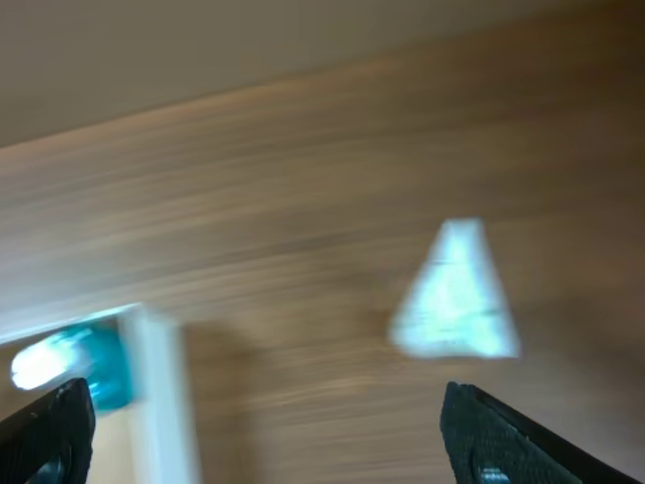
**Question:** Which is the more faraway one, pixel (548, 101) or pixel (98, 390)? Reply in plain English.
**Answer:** I think pixel (548, 101).

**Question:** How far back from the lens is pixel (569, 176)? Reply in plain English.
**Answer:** 49.0 centimetres from the camera.

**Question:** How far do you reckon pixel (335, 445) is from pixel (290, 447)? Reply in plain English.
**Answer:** About 4.1 centimetres.

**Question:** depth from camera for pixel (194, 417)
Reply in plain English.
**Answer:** Roughly 41.9 centimetres.

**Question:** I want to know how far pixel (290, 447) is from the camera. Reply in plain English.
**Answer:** Close to 40.8 centimetres.

